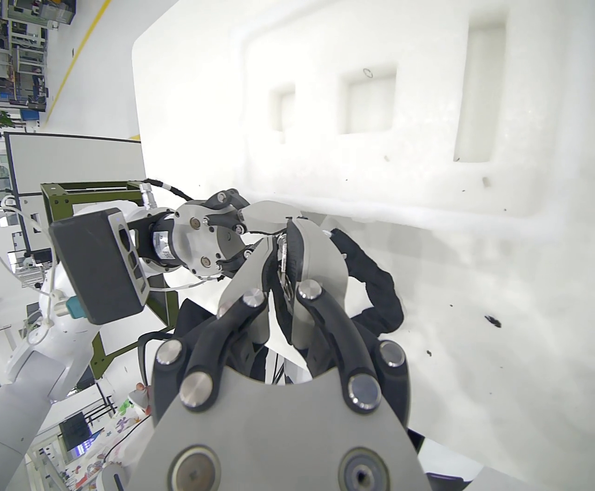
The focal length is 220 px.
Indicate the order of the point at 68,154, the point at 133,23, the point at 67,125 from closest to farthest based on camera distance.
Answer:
the point at 68,154 → the point at 133,23 → the point at 67,125

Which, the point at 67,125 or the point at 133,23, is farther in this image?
the point at 67,125

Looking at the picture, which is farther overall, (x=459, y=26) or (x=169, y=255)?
(x=169, y=255)

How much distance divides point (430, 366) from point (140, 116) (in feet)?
2.30

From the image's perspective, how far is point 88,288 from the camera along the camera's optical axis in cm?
12.6

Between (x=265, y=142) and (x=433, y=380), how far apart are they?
339mm

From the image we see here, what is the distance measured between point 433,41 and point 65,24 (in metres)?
5.39

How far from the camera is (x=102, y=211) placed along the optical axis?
124 millimetres

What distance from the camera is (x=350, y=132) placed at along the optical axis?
212 mm

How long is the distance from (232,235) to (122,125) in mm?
2671

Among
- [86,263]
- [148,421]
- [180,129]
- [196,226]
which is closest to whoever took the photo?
[86,263]

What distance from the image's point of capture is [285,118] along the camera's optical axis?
0.849ft

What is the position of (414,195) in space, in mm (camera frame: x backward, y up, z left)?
(-181, 35, -106)

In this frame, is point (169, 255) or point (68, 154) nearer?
point (169, 255)

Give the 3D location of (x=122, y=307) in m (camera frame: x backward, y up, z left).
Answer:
(-0.136, -0.044, 0.104)

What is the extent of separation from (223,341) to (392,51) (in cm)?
23.3

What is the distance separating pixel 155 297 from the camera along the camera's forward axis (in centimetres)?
116.6

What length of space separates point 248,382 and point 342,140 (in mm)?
209

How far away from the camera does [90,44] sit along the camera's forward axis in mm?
2287

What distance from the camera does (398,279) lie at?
0.784ft

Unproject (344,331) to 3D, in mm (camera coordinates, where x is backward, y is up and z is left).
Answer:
(-72, -31, -19)

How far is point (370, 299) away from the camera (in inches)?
9.54

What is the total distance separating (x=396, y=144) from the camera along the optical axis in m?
0.18
